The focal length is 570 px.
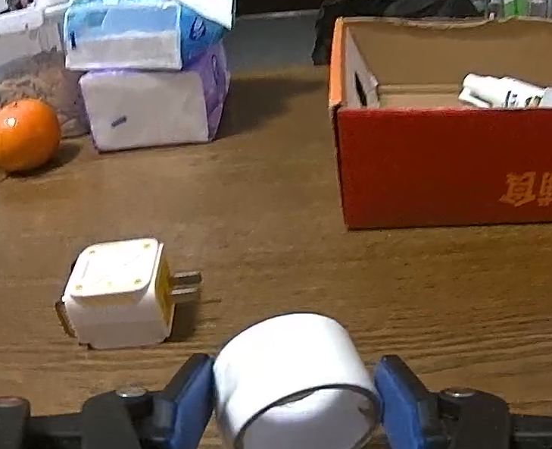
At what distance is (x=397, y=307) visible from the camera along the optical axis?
0.253 meters

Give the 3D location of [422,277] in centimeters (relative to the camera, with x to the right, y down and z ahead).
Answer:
(7.1, 2.5, 26.8)

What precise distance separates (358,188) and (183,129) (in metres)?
0.189

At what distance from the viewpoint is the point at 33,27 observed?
429 mm

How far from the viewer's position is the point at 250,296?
0.271m

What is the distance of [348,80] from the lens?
344mm

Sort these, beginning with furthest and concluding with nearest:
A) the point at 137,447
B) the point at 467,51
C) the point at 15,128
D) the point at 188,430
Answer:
the point at 467,51 → the point at 15,128 → the point at 188,430 → the point at 137,447

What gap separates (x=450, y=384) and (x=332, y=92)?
6.28 inches

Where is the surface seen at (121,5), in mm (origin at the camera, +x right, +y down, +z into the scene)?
(-115, -161, 388)

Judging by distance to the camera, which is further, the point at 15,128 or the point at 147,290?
the point at 15,128

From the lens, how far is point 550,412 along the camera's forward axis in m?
0.188

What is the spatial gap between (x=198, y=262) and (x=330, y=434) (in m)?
0.173

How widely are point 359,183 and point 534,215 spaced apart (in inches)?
3.93

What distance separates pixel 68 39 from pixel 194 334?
0.281m

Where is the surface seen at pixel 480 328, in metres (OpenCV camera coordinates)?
(0.089, 0.045, 0.233)

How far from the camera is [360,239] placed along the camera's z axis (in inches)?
11.88

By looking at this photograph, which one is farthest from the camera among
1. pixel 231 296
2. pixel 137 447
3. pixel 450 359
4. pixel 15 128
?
pixel 15 128

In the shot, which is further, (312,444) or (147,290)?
(147,290)

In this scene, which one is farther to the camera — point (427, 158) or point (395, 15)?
point (395, 15)

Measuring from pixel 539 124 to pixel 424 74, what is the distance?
0.232 meters

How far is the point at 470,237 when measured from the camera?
0.291 metres

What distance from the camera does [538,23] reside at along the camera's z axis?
437 mm

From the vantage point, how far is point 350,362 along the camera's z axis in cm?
13.9
